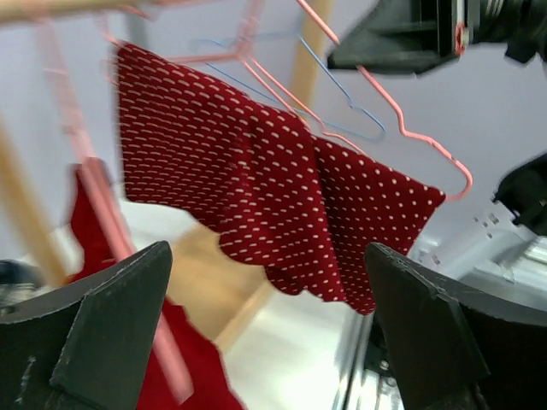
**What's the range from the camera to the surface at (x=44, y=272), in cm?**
31.5 centimetres.

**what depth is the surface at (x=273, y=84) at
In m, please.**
0.721 metres.

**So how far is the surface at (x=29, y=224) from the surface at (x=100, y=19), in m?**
0.671 metres.

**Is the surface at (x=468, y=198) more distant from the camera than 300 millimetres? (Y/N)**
Y.

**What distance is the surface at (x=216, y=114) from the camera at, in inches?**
12.6 inches.

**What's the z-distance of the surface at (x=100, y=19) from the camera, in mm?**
750 millimetres.

